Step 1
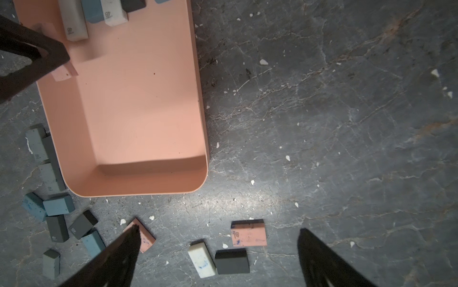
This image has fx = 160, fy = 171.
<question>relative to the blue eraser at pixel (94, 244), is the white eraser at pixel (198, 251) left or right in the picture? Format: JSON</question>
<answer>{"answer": "right"}</answer>
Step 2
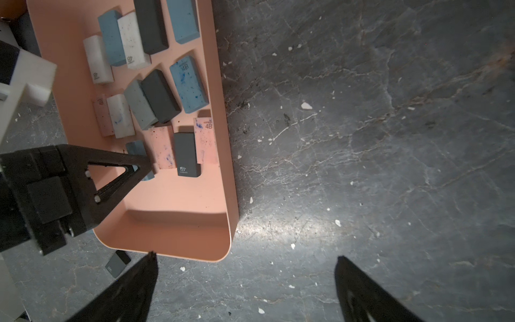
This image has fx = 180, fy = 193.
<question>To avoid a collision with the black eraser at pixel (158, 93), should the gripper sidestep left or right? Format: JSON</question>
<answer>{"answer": "right"}</answer>
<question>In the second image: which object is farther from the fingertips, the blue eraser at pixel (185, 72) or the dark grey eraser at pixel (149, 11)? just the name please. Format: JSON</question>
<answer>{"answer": "dark grey eraser"}</answer>
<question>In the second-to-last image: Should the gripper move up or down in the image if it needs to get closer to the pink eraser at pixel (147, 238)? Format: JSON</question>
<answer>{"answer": "down"}</answer>
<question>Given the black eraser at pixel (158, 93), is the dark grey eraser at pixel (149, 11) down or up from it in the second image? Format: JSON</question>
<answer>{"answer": "up"}</answer>
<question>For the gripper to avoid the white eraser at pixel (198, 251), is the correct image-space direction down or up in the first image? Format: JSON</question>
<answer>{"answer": "up"}</answer>
